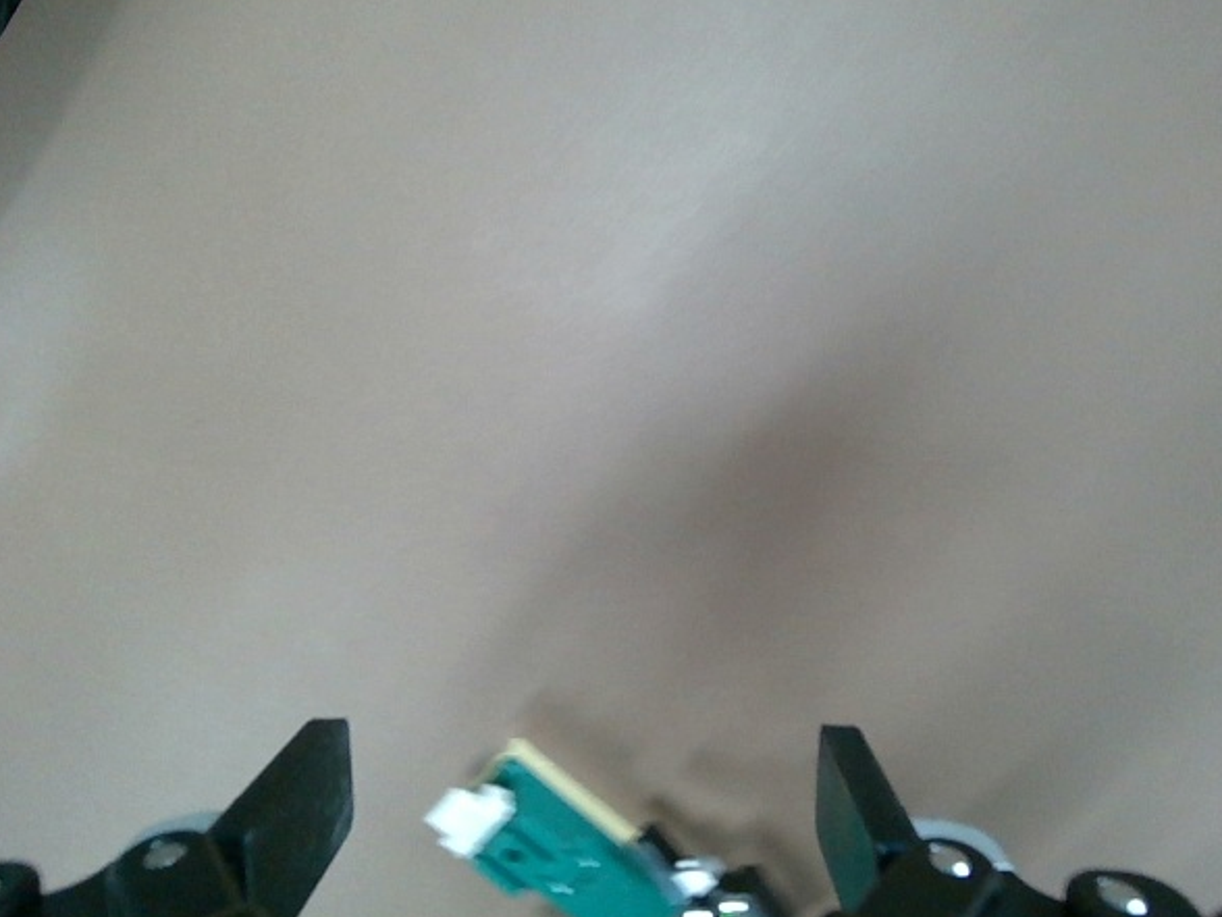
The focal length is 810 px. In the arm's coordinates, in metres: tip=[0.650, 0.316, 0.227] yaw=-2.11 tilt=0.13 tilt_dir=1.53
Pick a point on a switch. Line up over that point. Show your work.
Switch: pixel (568, 853)
Spot straight below the gripper: (674, 488)
Gap right in the image ~ -0.051 m
Gap up in the image ~ -0.176 m
Image right, in the arm's axes = (cos(yaw), sin(yaw)) = (cos(-2.11), sin(-2.11)) = (-0.513, -0.858)
Image up, in the arm's axes = (-sin(yaw), cos(yaw)) = (0.858, -0.513)
Move = gap right * image right + gap up * image up = -0.051 * (-0.513, -0.858) + (-0.176) * (0.858, -0.513) = (-0.125, 0.134) m
New position = tip + move = (0.650, 0.316) + (-0.125, 0.134) = (0.525, 0.450) m
Distance to move = sqrt((-0.125)**2 + 0.134**2) = 0.183 m
Lined up before moving (within 0.02 m)? 0.183 >= 0.02, so no
